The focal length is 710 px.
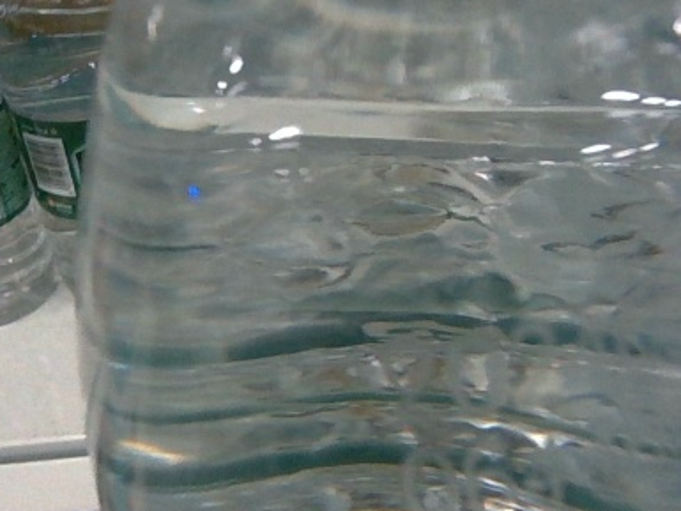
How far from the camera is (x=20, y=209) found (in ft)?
1.10

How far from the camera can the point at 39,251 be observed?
353mm

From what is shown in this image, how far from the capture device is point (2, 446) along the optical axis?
306mm

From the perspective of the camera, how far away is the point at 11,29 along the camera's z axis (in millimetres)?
278

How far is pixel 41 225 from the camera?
0.34 metres

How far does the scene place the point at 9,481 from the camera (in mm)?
303

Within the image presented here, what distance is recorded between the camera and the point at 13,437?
0.31 metres
